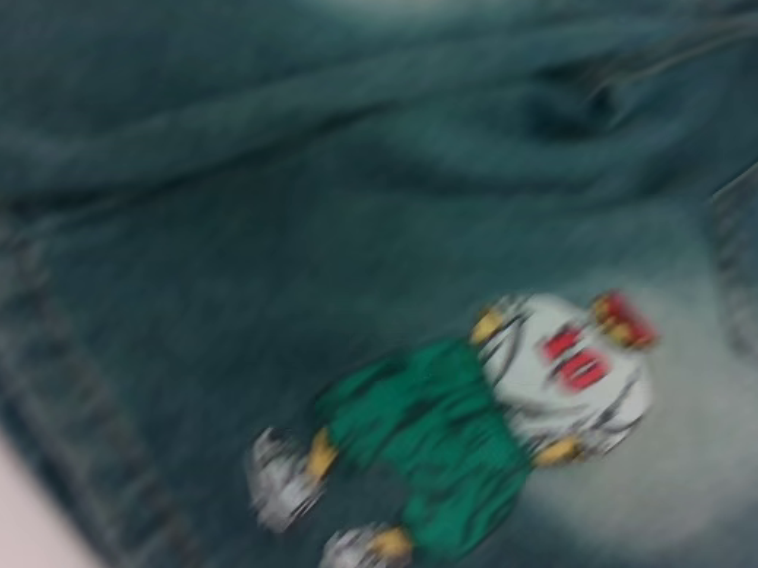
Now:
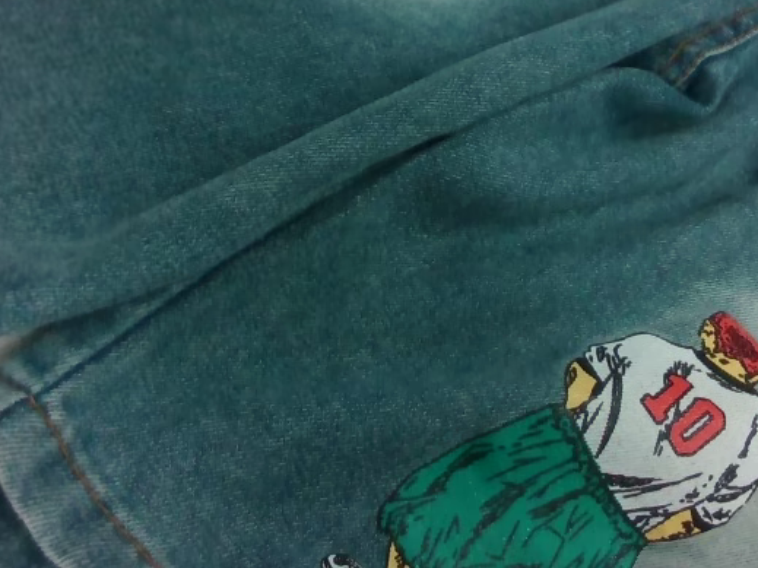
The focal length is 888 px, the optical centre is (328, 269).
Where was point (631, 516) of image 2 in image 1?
[526, 435]
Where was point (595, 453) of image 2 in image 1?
[494, 380]
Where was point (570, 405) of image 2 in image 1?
[473, 339]
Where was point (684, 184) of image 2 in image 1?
[587, 185]
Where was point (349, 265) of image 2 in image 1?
[300, 199]
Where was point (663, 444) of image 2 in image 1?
[555, 380]
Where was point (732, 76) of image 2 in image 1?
[632, 103]
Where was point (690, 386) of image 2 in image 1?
[582, 338]
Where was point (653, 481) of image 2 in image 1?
[545, 409]
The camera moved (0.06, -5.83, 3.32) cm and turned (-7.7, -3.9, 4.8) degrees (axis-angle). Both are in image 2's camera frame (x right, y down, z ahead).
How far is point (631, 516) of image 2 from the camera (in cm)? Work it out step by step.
In image 1: (526, 435)
Lens distortion: small
Without the rotation = (526, 435) rotated by (7.7, 3.9, -4.8) degrees = (595, 296)
Parallax in y = 296 - 516 = -220 px
Pixels from centre = 296 - 269 = 27 px
Depth = (focal length * move down - pixels from centre * move ahead) / parallax = (888 * (-5.83) - 27 * 3.32) / (-220) = (-5177.04 - 89.64) / (-220) = -5266.68 / (-220) = 23.9 cm
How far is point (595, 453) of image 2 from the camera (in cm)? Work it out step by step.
In image 1: (494, 380)
Lens distortion: small
Without the rotation = (494, 380) rotated by (7.7, 3.9, -4.8) degrees = (560, 244)
Parallax in y = 244 - 453 = -209 px
Pixels from centre = 244 - 269 = -25 px
Depth = (focal length * move down - pixels from centre * move ahead) / parallax = (888 * (-5.83) - (-25) * 3.32) / (-209) = (-5177.04 - (-83)) / (-209) = -5094.04 / (-209) = 24.4 cm
